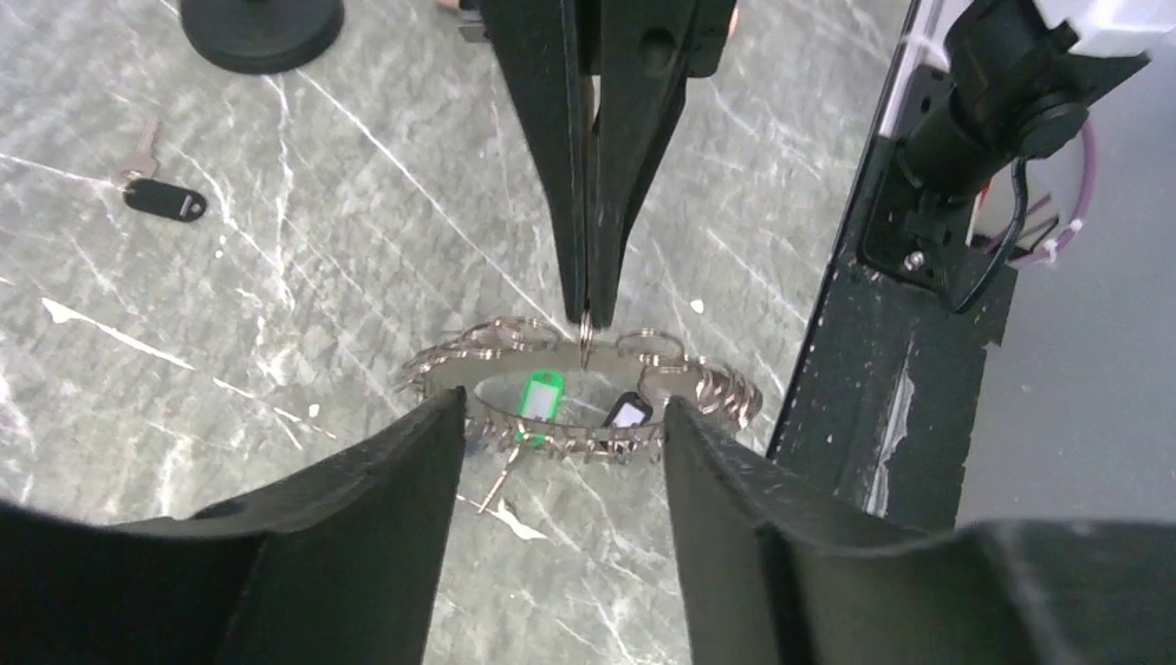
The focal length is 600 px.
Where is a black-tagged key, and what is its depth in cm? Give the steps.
Position in the image: (161, 200)
Opposite edges: (124, 189), (204, 211)
Apparent size = √((204 - 124)² + (211 - 189)²) = 83 px
Actual size ≈ 5.0 cm
Distance = focal length × actual size / apparent size = 600 × 5.0 / 83 = 36.1 cm
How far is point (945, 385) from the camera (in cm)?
38.8
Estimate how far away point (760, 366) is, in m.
0.384
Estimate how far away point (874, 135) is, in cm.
45.9
